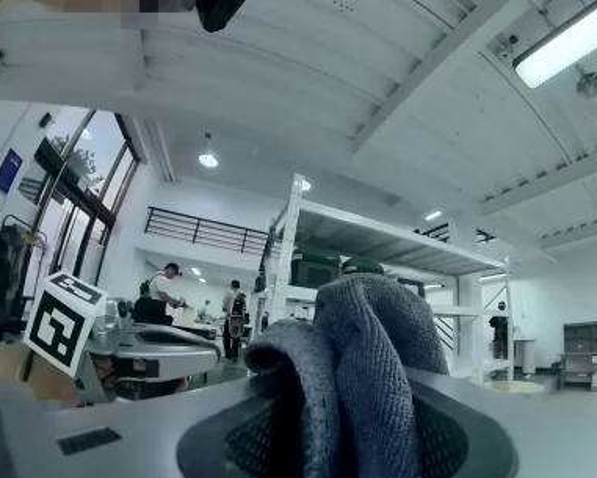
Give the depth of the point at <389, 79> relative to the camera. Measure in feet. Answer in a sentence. The point at <389, 79> sits 4.6 feet from the camera.
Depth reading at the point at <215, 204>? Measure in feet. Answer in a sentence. From the lens, the point at <215, 204> is about 24.1 feet away.
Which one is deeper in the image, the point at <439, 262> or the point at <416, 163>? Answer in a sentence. From the camera's viewpoint, the farther of the point at <416, 163> and the point at <439, 262> is the point at <416, 163>.
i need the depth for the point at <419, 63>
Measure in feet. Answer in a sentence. The point at <419, 63> has a depth from the camera of 4.0 feet.
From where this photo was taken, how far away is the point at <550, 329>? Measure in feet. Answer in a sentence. The z-distance from the camera to the point at <550, 329> is 9.5 feet.
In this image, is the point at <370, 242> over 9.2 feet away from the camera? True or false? False
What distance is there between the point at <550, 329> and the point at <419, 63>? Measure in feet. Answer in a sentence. Going straight from the point at <550, 329> to the point at <419, 63> covers 17.8 feet.
